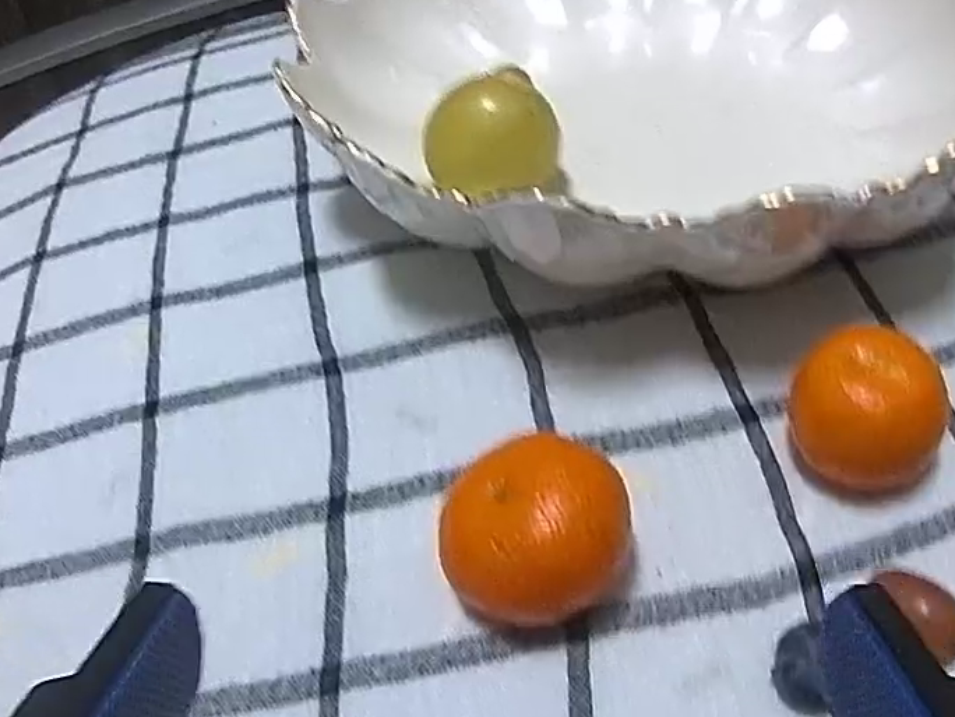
Operator: Suppose the image is mirrored across its horizontal midline. Is the scalloped bowl @ x=870, y=210 then right or left of centre?
Robot: right
Operator: In a nearest-first ordering of the orange @ x=535, y=527 and the green fruit @ x=493, y=129 by distance from the camera, would placing the green fruit @ x=493, y=129 second be correct or wrong?
Robot: correct
Operator: To put the scalloped bowl @ x=870, y=210 dead centre, is aiming the camera a bit more to the left the correct fix?
Robot: no
